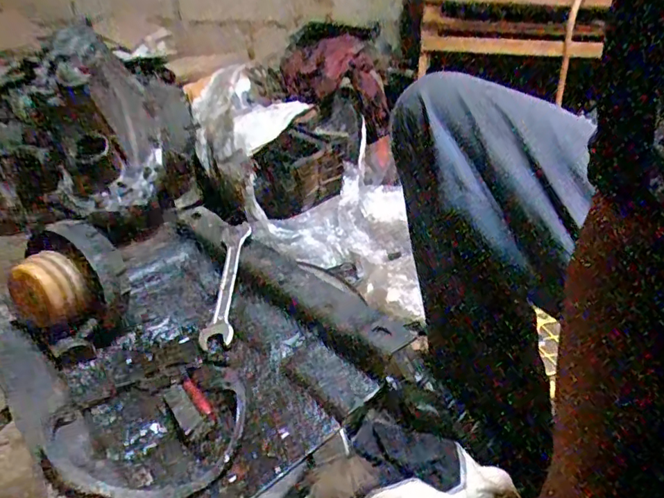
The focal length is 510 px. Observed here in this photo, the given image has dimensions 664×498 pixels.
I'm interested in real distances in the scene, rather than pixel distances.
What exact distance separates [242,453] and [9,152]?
3.435 feet

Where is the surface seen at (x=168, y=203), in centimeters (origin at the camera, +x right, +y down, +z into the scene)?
(-42.3, -11.8, 132.9)

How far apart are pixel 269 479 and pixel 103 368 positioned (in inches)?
4.85

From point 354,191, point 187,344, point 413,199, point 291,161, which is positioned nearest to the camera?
point 187,344

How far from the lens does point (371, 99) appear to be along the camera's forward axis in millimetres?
1389

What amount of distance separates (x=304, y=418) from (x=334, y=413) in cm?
1.5

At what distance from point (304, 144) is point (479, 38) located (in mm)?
478

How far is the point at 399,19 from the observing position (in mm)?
1452

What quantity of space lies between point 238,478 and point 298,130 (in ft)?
3.595

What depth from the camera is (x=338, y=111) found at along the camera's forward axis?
1.326 metres

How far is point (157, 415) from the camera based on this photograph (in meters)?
0.264

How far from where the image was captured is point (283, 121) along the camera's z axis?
1233 millimetres

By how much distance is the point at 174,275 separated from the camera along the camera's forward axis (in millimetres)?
370

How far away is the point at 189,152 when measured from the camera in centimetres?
130.3

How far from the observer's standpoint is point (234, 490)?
0.229m

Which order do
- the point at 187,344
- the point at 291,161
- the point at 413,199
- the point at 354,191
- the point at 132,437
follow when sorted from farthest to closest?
1. the point at 291,161
2. the point at 354,191
3. the point at 413,199
4. the point at 187,344
5. the point at 132,437

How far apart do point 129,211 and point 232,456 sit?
3.460 feet

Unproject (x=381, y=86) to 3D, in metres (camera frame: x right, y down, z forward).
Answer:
(0.136, -0.444, 1.401)

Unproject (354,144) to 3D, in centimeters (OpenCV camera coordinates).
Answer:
(6.0, -27.5, 135.4)

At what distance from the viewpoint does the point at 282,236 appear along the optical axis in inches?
45.62

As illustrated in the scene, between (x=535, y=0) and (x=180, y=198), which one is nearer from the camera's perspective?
(x=535, y=0)

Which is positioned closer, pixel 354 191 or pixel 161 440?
pixel 161 440

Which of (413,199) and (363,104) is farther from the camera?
(363,104)
